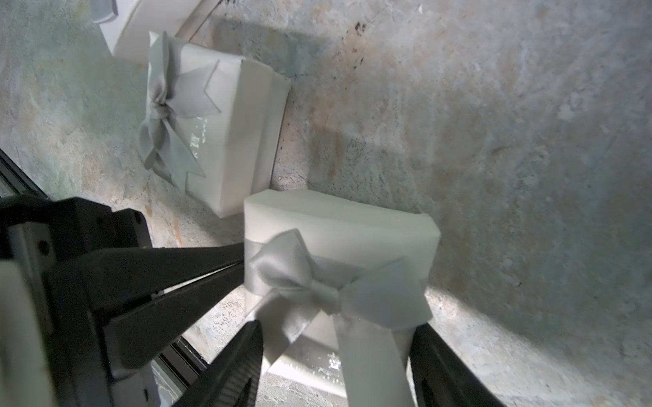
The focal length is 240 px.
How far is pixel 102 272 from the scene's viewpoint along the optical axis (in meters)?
0.09

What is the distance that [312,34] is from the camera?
0.414 ft

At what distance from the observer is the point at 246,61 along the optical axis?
0.345 feet

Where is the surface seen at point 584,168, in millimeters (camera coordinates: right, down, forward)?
(97, -12, 87)

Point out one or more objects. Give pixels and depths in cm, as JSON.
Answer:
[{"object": "jewelry box", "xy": [337, 224], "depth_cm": 9.0}, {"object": "grey ribbon bow", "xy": [307, 284], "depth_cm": 9.2}]

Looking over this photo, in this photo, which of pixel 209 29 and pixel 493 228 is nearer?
pixel 493 228

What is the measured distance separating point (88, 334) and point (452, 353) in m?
0.12

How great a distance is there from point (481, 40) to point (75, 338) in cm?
18.6

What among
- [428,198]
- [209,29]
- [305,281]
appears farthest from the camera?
[209,29]

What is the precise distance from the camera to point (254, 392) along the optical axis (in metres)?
0.09

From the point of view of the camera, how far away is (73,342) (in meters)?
0.09

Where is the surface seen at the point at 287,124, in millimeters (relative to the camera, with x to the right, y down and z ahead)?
(-23, -44, 142)

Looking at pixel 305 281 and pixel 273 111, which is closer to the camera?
pixel 305 281

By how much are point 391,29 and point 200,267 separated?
13.7 cm

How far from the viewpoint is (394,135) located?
0.12m

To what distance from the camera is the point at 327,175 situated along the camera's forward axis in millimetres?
135

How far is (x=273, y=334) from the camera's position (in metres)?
0.10

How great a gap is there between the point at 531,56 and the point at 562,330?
105mm
